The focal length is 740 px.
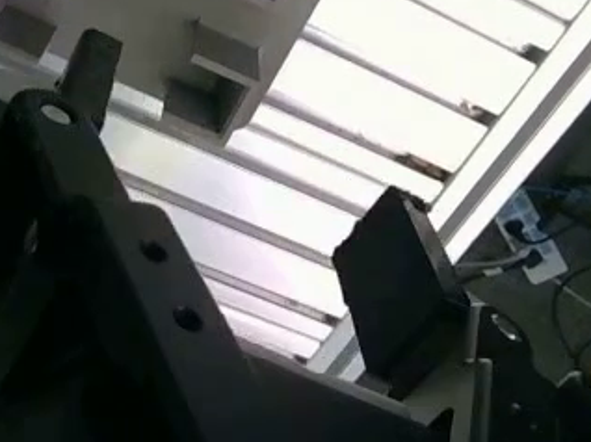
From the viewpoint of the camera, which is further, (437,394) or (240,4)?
(240,4)

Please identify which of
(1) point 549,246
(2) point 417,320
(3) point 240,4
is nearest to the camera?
(2) point 417,320

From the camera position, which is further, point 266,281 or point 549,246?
point 549,246

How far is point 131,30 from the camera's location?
346mm

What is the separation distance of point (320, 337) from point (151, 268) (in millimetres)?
405

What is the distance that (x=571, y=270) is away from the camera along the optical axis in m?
1.51

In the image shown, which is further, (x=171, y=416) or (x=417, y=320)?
(x=417, y=320)

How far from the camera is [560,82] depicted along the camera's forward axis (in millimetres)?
387

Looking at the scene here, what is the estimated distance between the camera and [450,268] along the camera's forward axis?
136mm

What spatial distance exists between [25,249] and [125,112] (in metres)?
0.30

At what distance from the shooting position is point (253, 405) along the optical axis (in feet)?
0.23

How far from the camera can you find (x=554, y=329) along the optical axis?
1629mm

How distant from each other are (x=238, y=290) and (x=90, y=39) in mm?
331

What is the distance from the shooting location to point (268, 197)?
1.362ft

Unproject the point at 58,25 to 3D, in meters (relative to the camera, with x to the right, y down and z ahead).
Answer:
(-0.115, -0.095, 0.341)

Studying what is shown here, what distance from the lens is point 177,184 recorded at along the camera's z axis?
0.41 m

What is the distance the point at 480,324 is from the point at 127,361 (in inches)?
2.53

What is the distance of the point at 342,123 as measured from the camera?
0.39 meters

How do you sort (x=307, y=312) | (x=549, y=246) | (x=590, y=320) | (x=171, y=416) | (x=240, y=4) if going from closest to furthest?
(x=171, y=416) → (x=240, y=4) → (x=307, y=312) → (x=549, y=246) → (x=590, y=320)

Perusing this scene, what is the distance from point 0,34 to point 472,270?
1291 mm

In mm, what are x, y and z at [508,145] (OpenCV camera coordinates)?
(112, -41, 407)

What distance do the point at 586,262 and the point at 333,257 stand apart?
4.775 ft

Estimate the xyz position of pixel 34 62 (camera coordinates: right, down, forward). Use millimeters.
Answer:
(-116, -70, 311)
